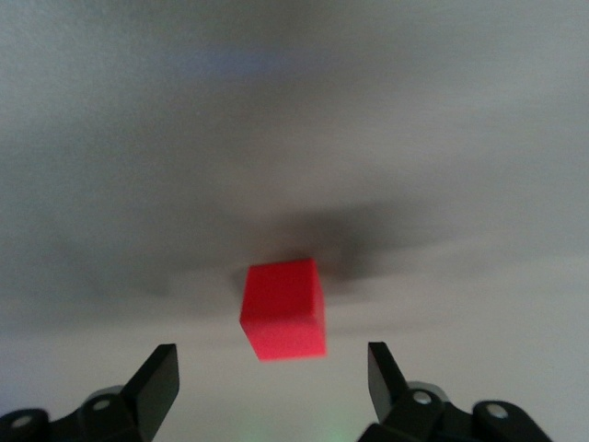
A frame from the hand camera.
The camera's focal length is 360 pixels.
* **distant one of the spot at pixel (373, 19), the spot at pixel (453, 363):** The spot at pixel (453, 363)
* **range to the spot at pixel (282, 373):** 26.5 cm
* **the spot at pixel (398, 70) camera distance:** 12.8 cm
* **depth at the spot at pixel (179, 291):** 21.0 cm
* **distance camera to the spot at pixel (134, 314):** 22.6 cm
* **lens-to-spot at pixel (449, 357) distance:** 24.5 cm
